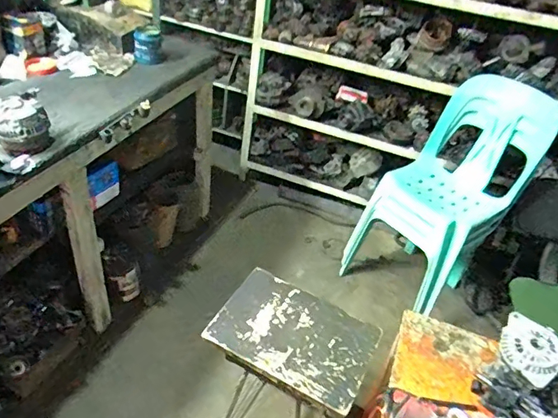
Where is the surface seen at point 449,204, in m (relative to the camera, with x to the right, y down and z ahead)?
(0.668, -0.018, 1.892)

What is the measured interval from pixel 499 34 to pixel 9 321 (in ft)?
7.563

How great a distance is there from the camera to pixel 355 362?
1.177 metres

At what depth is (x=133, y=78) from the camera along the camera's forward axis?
5.252 ft

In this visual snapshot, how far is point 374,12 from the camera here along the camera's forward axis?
2138 mm

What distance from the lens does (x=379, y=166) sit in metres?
2.472

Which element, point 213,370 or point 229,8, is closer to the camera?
point 213,370

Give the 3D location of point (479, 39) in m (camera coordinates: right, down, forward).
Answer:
(0.887, -0.756, 2.146)

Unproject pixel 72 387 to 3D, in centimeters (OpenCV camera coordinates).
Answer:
(-69.2, 60.0, 154.4)

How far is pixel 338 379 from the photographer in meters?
1.125

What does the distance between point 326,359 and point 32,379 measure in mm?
914

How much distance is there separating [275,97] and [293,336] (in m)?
1.488

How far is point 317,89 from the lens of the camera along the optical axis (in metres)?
2.379

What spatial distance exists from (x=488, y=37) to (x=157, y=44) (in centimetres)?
152.9

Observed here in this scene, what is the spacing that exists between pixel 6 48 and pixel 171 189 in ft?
2.583

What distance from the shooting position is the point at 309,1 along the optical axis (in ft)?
7.425

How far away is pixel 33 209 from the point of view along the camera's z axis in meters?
1.323

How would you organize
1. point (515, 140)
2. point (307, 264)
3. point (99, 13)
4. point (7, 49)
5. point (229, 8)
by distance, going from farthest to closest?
point (229, 8)
point (307, 264)
point (515, 140)
point (99, 13)
point (7, 49)

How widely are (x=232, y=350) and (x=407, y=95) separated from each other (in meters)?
1.702

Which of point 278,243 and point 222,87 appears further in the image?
point 222,87

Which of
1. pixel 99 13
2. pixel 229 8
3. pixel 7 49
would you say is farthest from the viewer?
pixel 229 8

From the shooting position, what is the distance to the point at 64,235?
1.483 meters

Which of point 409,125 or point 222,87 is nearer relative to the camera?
point 409,125
